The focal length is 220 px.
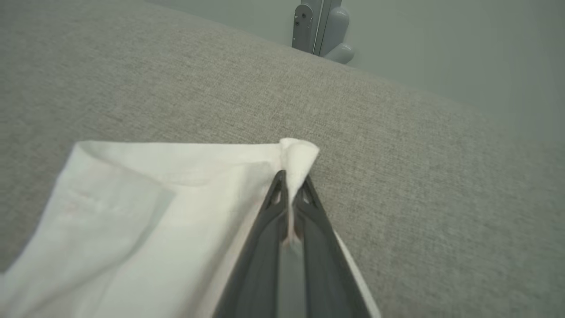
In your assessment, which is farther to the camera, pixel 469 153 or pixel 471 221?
pixel 469 153

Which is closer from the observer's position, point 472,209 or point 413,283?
point 413,283

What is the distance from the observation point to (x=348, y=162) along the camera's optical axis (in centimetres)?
12.8

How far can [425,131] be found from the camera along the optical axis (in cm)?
14.6

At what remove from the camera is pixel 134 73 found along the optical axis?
0.134 meters

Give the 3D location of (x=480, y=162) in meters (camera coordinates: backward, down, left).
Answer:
(-0.143, 0.004, -0.134)

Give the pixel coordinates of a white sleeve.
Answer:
[133,199]

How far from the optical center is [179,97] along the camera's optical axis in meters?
0.128

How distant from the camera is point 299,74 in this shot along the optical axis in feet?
0.502

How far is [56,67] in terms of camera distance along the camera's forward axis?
13.2 centimetres

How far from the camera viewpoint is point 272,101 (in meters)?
0.139

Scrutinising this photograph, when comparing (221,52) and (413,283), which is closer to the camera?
(413,283)

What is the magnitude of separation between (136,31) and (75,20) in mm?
52

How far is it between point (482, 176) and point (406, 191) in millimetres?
60

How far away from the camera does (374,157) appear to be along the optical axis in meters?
0.133

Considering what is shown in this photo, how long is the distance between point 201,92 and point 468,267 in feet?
0.572

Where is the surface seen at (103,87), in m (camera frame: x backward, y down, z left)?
(-0.126, -0.041, 0.105)

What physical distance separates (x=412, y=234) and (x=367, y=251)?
0.094ft
